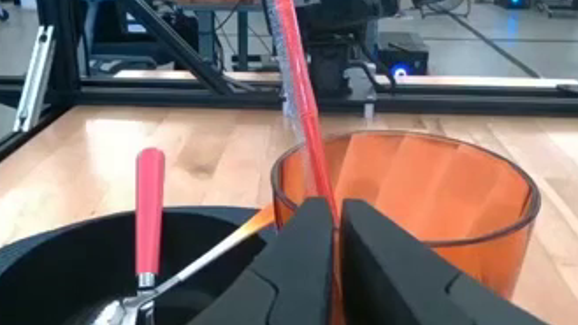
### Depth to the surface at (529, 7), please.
4.983 metres

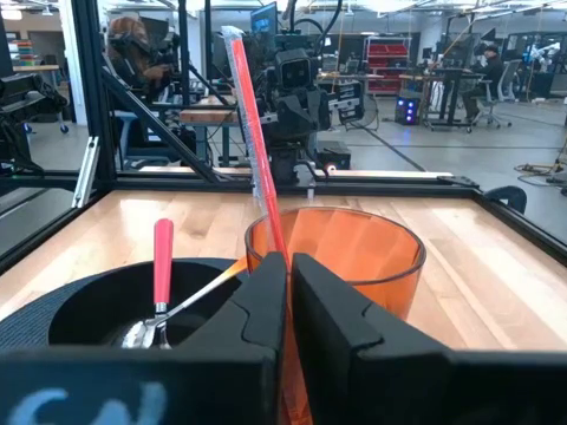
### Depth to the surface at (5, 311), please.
0.384 metres

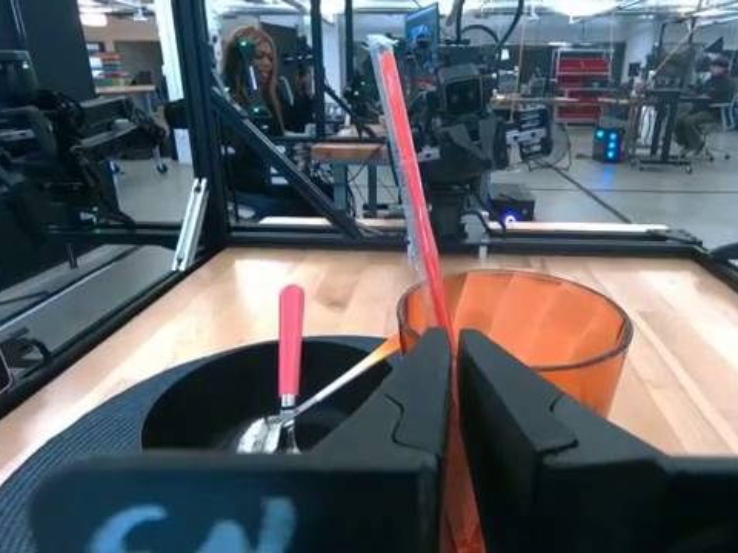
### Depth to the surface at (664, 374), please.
0.447 metres

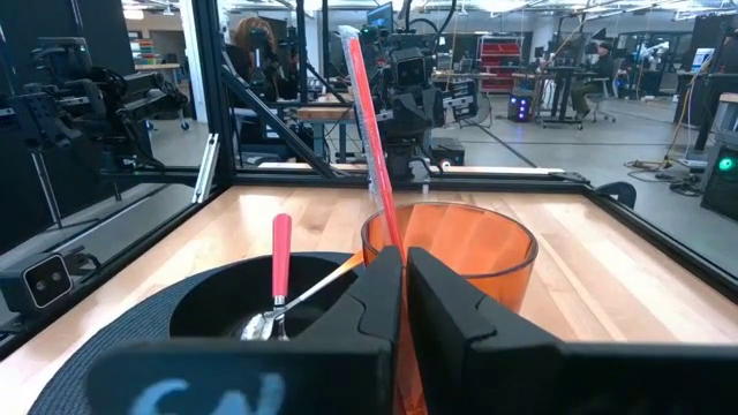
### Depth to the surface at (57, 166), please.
2.625 metres

